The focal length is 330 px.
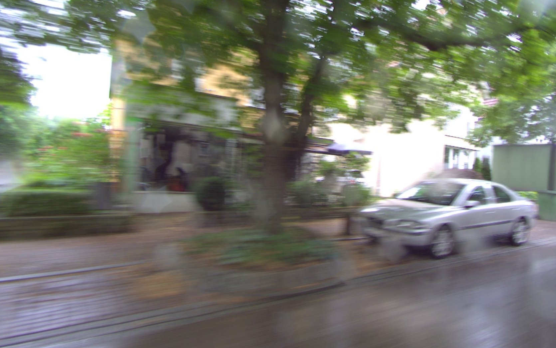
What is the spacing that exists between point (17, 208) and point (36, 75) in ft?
8.41

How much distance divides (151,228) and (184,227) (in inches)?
28.9

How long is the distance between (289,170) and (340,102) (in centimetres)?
489

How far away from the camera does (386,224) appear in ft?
19.9

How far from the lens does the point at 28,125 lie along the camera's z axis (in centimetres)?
2787

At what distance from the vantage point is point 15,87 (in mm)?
6140

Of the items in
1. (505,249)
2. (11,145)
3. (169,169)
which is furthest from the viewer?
(11,145)

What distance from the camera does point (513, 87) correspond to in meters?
8.06

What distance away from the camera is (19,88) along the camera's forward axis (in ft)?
17.3

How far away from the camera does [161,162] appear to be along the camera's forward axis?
10670 mm

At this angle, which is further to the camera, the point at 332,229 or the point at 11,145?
the point at 11,145

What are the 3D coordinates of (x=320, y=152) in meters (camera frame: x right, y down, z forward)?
(1.86, -0.89, 14.11)

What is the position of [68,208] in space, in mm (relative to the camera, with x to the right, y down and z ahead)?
(-4429, 700, 7013)

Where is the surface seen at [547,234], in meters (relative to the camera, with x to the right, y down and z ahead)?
(6.94, 1.48, 8.28)

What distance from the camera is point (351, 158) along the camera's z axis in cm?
1110

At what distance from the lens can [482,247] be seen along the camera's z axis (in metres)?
6.78

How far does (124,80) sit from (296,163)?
3.08m

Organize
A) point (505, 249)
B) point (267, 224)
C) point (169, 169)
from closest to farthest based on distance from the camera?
1. point (267, 224)
2. point (505, 249)
3. point (169, 169)

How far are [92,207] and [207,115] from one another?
3362 millimetres

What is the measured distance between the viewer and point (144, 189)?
970cm

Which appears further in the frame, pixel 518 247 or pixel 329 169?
pixel 329 169

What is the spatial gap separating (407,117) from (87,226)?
8.60m

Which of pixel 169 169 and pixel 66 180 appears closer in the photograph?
pixel 66 180
